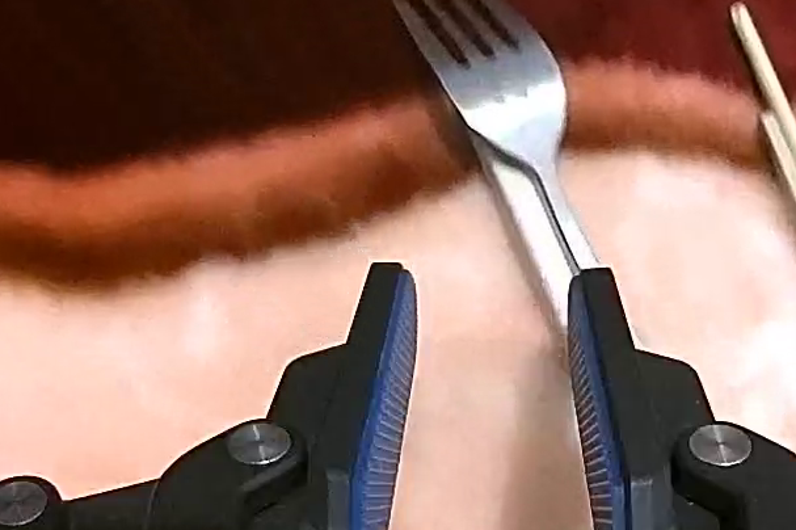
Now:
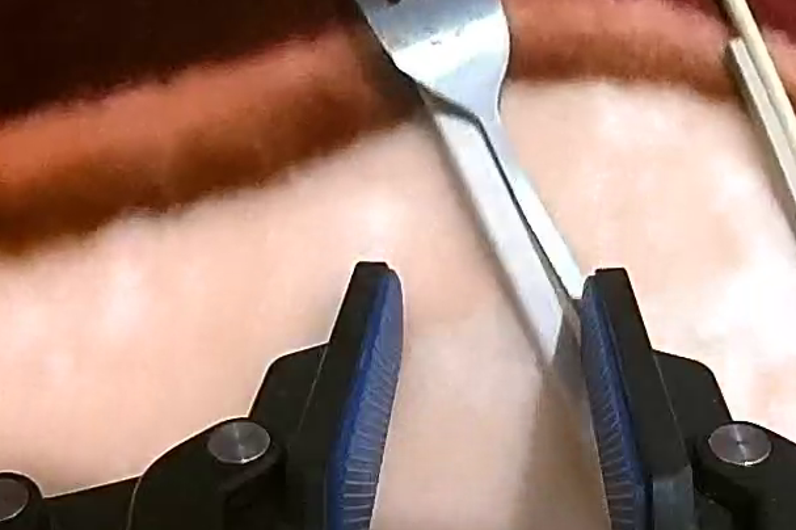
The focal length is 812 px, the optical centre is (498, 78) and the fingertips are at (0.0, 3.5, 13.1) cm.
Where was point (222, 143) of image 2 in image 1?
[295, 197]
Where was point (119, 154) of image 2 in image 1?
[203, 203]
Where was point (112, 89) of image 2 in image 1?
[196, 146]
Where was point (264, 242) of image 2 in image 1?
[332, 287]
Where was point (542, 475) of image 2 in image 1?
[570, 496]
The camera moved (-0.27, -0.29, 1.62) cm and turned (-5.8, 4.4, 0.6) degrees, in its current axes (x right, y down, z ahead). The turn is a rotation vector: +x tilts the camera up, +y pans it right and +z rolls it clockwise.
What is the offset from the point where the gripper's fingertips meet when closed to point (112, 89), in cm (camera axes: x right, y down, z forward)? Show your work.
Match in image 1: (196, 146)
Lens distortion: too large to triangulate
Estimated depth ≈ 12.9 cm
Right of the camera ≈ -6.7 cm
Down from the camera ≈ 0.2 cm
From the fingertips = (right, down, depth) − fingertips = (-6.7, 0.2, 12.9) − (0.0, 3.5, 13.1) = (-6.7, -3.3, -0.2) cm
Is that point where the fingertips would close? no
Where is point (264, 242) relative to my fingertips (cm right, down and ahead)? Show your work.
Match in image 1: (332, 287)
Lens distortion: small
Corrected for the turn = (332, 287) rotated by (5.8, -4.4, -0.6) degrees = (272, 206)
Disparity in y = 206 − 242 = -36 px
Pixels from centre = 206 − 78 = 128 px
Depth = (focal length × move down − pixels from centre × move ahead) ÷ disparity = (812 × (-0.29) − 128 × 1.62) ÷ (-36) = (-235.48 − 207.36) ÷ (-36) = -442.84 ÷ (-36) = 12.3 cm
Right of the camera ≈ -3.7 cm
Down from the camera ≈ 2.6 cm
From the fingertips = (right, down, depth) − fingertips = (-3.7, 2.6, 12.3) − (0.0, 3.5, 13.1) = (-3.7, -0.9, -0.8) cm
Is that point where the fingertips would close? maybe
